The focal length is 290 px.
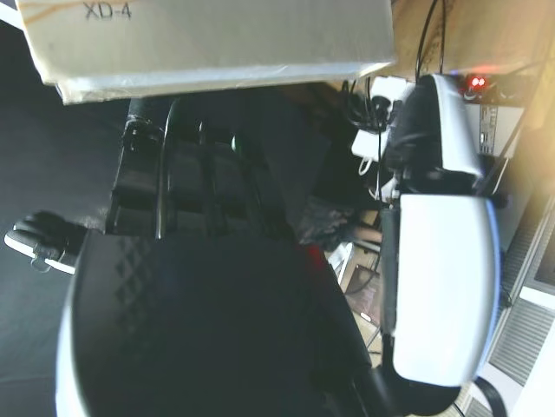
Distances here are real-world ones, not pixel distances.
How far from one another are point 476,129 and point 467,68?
113 mm

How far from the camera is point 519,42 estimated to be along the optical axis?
41.1 centimetres

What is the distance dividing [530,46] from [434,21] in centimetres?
16.3

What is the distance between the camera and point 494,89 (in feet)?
1.441

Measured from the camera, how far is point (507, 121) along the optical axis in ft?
1.524

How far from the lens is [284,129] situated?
881mm

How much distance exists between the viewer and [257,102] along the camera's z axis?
802 mm

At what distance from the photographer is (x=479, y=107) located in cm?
46.6

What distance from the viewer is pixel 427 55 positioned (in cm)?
49.5

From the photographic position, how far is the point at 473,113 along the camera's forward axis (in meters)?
0.480

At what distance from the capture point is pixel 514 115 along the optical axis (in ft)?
1.468

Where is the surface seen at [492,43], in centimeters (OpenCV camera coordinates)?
(32.0, -28.7, 43.1)

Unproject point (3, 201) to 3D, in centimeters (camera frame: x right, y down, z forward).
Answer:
(-46.4, -4.5, 45.5)

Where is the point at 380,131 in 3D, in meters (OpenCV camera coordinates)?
(0.216, -0.223, 0.662)

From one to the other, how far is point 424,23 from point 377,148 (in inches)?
10.46
